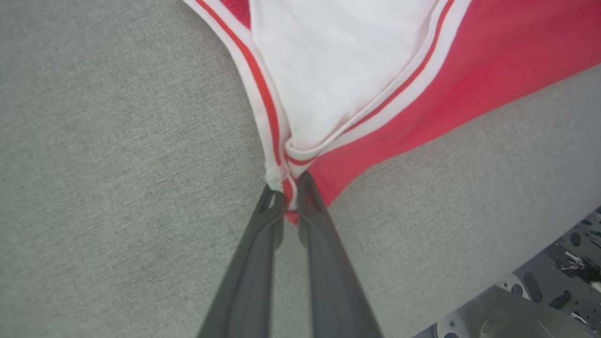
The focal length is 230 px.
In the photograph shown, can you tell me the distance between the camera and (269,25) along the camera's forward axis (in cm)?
13.6

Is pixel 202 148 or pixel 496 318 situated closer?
pixel 202 148

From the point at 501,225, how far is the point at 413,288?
0.272 ft

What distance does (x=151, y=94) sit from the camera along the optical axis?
0.14 m

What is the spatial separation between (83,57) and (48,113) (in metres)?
0.04

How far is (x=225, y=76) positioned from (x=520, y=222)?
241 mm

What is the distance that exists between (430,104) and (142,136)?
0.598 ft

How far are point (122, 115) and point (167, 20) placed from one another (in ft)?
0.23

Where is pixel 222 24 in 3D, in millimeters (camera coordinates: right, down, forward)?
(-48, -84, 138)

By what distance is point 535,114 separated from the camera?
0.17 metres

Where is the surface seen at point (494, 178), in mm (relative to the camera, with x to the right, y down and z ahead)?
(142, 12, 165)

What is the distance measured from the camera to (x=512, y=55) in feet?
0.52

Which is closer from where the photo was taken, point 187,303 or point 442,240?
point 187,303

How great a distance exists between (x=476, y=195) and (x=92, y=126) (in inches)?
10.34

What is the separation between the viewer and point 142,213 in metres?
0.14

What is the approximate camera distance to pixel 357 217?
0.497ft

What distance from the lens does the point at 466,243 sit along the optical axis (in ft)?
0.54

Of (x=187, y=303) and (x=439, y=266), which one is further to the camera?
(x=439, y=266)

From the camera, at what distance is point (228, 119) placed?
0.14 meters

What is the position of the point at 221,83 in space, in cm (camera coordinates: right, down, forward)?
(-5.0, -5.0, 14.7)

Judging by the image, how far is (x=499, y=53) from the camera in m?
0.15
